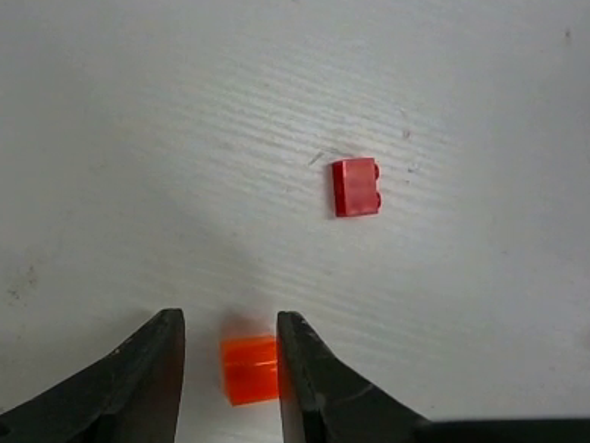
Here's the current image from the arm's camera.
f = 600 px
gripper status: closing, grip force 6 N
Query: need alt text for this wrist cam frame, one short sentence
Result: Two small, brightly colored pieces on a pale, scuffed surface, with dark gripper fingers at the bottom.
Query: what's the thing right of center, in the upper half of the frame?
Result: a small toy brick with studs
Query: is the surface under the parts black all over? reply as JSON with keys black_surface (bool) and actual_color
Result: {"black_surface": false, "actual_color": "light grey"}
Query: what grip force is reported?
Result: 6 N
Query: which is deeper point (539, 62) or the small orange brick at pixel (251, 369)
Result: point (539, 62)
